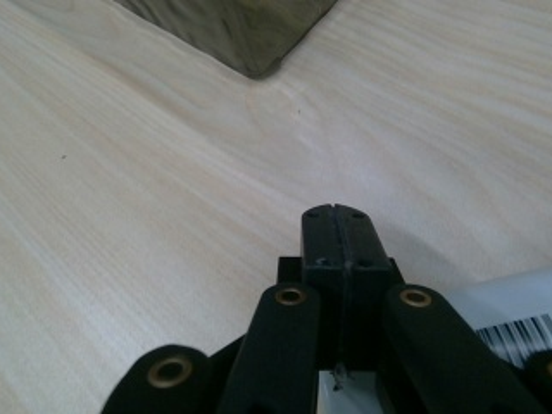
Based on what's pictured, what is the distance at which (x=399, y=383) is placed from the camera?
2.48 inches

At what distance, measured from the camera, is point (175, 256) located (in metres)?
0.142

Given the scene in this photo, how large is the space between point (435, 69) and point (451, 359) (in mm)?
129

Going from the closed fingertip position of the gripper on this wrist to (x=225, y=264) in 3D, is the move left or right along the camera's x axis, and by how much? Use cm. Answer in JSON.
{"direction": "left", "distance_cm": 3.3}

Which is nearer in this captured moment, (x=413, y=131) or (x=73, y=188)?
(x=413, y=131)

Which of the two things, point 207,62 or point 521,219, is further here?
point 207,62

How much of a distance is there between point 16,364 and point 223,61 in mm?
144

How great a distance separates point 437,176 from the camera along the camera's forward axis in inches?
5.19

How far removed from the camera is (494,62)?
0.472ft

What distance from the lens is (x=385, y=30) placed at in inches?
6.34

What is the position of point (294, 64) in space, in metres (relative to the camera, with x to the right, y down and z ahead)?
(0.008, -0.063, 0.164)

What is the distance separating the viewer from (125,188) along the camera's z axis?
6.25 inches

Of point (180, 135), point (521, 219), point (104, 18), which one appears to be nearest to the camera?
point (521, 219)

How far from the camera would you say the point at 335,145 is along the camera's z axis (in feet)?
0.476

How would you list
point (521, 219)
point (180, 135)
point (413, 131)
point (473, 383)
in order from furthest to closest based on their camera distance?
point (180, 135), point (413, 131), point (521, 219), point (473, 383)

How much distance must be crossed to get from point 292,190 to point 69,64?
140 mm

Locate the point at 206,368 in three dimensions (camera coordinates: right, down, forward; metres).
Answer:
(-0.010, 0.024, 0.057)

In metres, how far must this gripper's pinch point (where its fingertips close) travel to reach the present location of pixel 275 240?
0.029

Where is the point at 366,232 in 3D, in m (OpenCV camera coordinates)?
(0.021, 0.006, 0.087)

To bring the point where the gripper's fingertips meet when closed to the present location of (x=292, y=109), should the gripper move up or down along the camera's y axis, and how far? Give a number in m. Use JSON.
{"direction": "up", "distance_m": 0.047}

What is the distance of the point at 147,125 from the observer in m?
0.169

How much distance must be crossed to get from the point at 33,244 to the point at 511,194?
18.4 centimetres

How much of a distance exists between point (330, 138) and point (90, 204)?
0.336 ft

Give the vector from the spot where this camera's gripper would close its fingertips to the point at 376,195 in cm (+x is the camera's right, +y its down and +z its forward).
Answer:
(2.2, -1.1, 2.2)

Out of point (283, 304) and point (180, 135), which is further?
point (180, 135)

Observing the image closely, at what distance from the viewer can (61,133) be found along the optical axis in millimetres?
178
